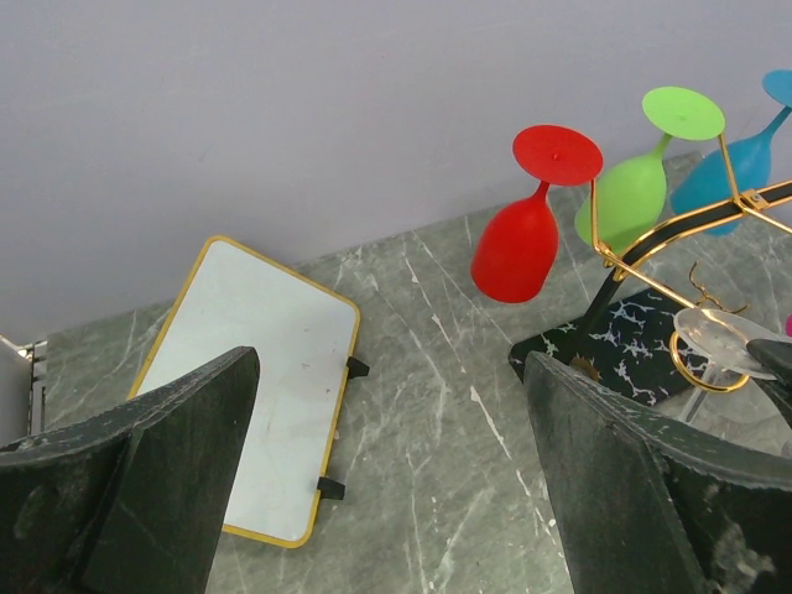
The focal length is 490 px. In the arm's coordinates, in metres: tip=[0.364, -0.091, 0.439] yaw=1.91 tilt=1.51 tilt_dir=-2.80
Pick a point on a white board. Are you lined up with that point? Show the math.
White board: at (286, 374)
Going straight down, the gripper lands at: (398, 568)
Offset right in the picture ≈ -0.128 m
Offset up in the picture ≈ 0.184 m
Picture right, in the arm's axes = (cos(yaw), sin(yaw)) = (cos(1.91), sin(1.91)) = (-0.333, 0.943)
Picture up, in the arm's axes = (-sin(yaw), cos(yaw)) = (-0.943, -0.333)
Move = offset right × picture right + offset up × picture up = -0.128 × (-0.333, 0.943) + 0.184 × (-0.943, -0.333) = (-0.131, -0.182) m
Target = tip + move = (0.364, -0.091) + (-0.131, -0.182) = (0.233, -0.273) m
Length of the move = √((-0.131)² + (-0.182)²) = 0.224 m
Lined up (within 0.02 m)? 0.224 ≥ 0.02, so no
